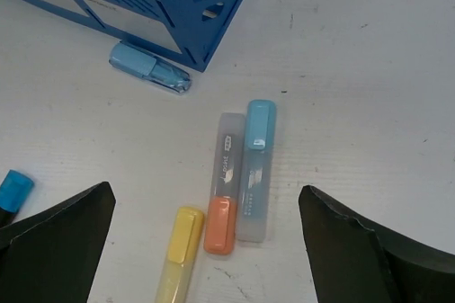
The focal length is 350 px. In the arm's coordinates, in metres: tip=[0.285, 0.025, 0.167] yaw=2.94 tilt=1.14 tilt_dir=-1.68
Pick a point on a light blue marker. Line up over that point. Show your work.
Light blue marker: at (261, 120)
Going straight down, the gripper lands at: (245, 217)
Gap right in the picture ≈ 0.014 m
Gap up in the picture ≈ 0.078 m
Picture right, in the arm's axes = (cos(yaw), sin(yaw)) = (cos(2.94), sin(2.94)) = (-0.980, 0.200)
Picture up, in the arm's axes = (-sin(yaw), cos(yaw)) = (-0.200, -0.980)
Move = gap right × picture right + gap up × picture up = 0.014 × (-0.980, 0.200) + 0.078 × (-0.200, -0.980) = (-0.029, -0.074) m
New position = tip + move = (0.285, 0.025) + (-0.029, -0.074) = (0.256, -0.049) m
Distance to move = √((-0.029)² + (-0.074)²) = 0.079 m
Lined up already (within 0.02 m)? 0.079 ≥ 0.02, so no
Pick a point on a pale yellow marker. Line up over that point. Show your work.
Pale yellow marker: at (185, 238)
Going straight down, the gripper lands at: (245, 217)
Gap right in the picture ≈ -0.050 m
Gap up in the picture ≈ -0.017 m
Picture right, in the arm's axes = (cos(yaw), sin(yaw)) = (cos(2.94), sin(2.94)) = (-0.980, 0.200)
Picture up, in the arm's axes = (-sin(yaw), cos(yaw)) = (-0.200, -0.980)
Move = gap right × picture right + gap up × picture up = -0.050 × (-0.980, 0.200) + (-0.017) × (-0.200, -0.980) = (0.052, 0.007) m
New position = tip + move = (0.285, 0.025) + (0.052, 0.007) = (0.337, 0.032) m
Distance to move = √(0.052² + 0.007²) = 0.052 m
Lined up already (within 0.02 m)? 0.052 ≥ 0.02, so no
